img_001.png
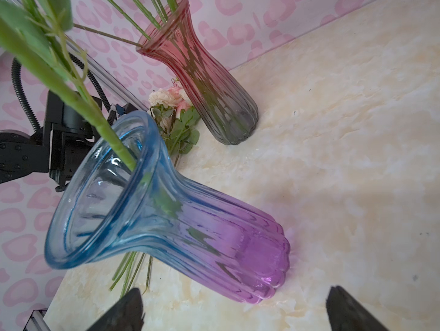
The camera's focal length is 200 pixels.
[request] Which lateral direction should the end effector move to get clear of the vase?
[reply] Right
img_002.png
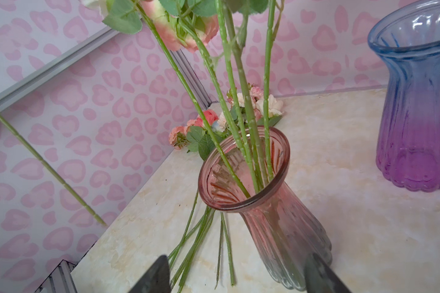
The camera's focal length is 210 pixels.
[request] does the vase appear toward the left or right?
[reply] Right
